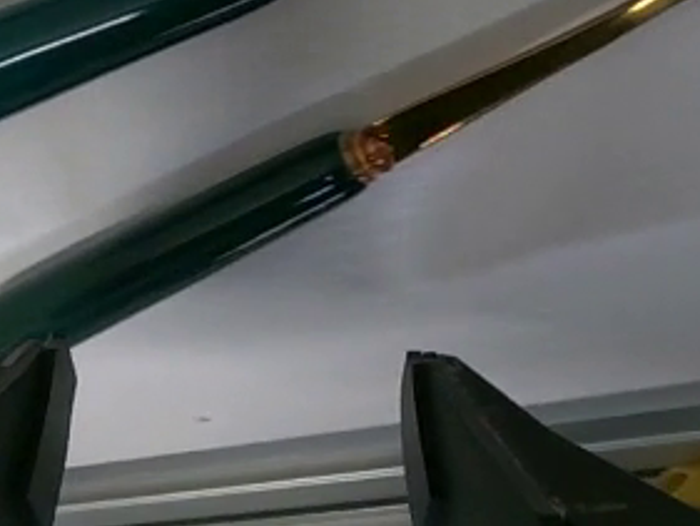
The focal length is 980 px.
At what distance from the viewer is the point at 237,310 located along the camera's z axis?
0.578 ft

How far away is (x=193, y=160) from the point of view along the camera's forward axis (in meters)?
0.154

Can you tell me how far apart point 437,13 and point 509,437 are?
0.059m

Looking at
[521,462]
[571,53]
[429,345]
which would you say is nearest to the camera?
[521,462]

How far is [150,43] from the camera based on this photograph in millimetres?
132

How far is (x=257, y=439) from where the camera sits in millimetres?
202

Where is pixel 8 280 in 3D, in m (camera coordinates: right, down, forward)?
(-0.063, 0.003, 0.176)

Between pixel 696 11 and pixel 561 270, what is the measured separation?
0.158 ft

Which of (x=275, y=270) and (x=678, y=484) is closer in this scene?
(x=275, y=270)

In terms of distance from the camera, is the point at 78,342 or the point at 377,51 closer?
the point at 377,51

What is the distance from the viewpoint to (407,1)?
0.434 feet

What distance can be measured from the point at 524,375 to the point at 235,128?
7.1 centimetres

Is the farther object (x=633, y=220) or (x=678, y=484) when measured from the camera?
(x=678, y=484)

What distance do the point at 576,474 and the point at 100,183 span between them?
94 mm

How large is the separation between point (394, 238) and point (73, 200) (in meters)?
0.054

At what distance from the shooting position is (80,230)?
0.166 meters

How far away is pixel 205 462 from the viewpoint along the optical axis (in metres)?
0.209

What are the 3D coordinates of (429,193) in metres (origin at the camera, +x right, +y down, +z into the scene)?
(0.012, -0.011, 0.154)

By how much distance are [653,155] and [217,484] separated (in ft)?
0.390

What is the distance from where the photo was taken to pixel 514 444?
0.344 ft

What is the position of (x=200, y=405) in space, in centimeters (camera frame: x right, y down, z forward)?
(-3.0, 2.9, 19.6)

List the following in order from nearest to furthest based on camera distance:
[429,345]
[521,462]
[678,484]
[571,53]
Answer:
[521,462]
[571,53]
[429,345]
[678,484]

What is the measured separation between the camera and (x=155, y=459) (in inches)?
8.27
